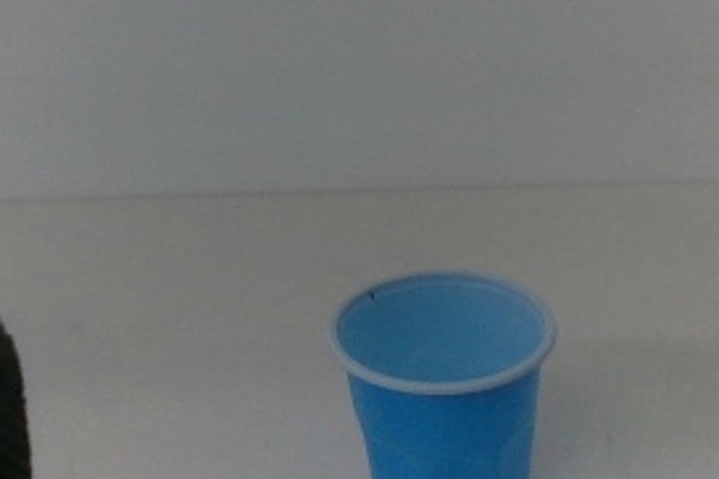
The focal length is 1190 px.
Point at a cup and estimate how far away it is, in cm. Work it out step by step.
Location: (449, 414)
Endpoints: (363, 440), (537, 396)
Apparent span = sqrt((537 - 363)^2 + (440 - 396)^2) = 179 px
True span ≈ 5.6 cm
Depth = focal length * true span / apparent span = 1190 * 5.6 / 179 = 37.2 cm
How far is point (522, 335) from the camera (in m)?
0.387
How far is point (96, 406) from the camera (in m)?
0.489
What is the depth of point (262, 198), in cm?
66.9
